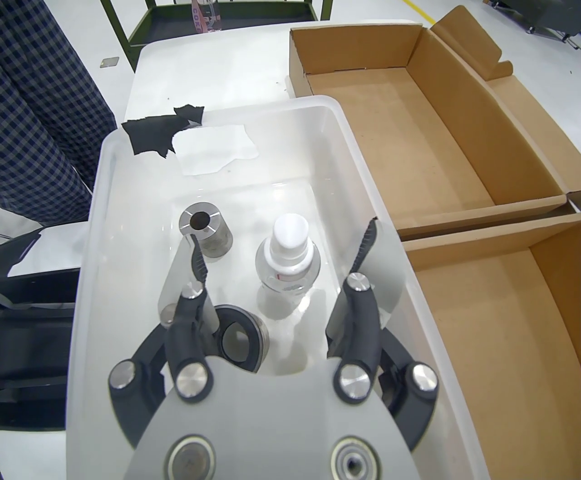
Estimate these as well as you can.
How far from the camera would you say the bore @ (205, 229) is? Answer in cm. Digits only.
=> 18.6
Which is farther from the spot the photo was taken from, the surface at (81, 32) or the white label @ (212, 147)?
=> surface at (81, 32)
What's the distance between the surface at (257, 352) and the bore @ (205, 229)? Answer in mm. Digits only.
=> 107
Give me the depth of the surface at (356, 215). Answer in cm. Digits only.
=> 16.4
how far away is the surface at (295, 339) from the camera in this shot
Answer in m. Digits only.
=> 0.195
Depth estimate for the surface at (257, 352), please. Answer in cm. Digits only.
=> 13.0
